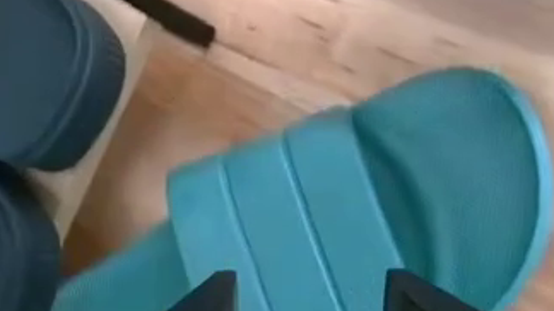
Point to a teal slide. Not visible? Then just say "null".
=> 341,255
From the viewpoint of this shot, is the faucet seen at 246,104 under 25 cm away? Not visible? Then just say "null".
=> null
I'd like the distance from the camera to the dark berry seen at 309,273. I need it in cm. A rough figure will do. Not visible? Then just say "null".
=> null
